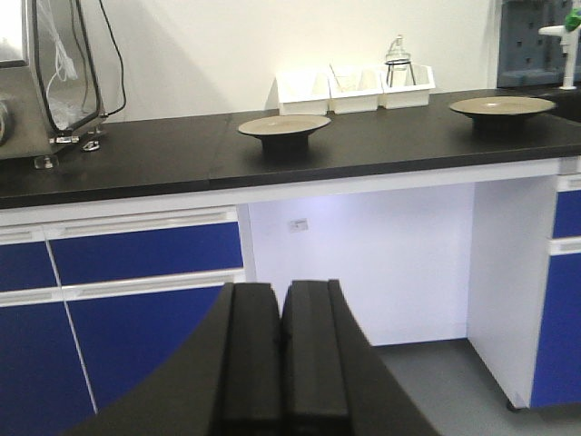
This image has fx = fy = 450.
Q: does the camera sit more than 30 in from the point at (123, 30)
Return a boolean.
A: true
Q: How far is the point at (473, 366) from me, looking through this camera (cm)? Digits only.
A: 139.1
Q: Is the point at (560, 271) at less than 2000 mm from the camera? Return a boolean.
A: true
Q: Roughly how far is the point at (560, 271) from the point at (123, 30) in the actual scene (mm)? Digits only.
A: 1417
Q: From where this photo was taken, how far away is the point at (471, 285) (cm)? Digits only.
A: 139.5
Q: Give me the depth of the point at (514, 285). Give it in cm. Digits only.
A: 114.0
